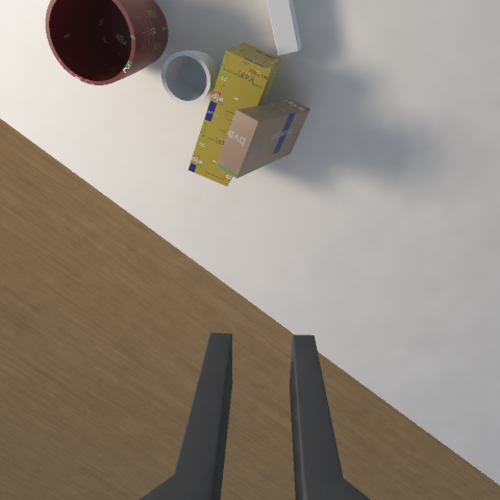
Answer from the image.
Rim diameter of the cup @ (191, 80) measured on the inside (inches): 1.7 inches
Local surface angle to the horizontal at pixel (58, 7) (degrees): 89°
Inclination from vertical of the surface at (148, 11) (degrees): 3°
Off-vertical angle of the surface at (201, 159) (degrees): 90°
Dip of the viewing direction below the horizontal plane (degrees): 59°
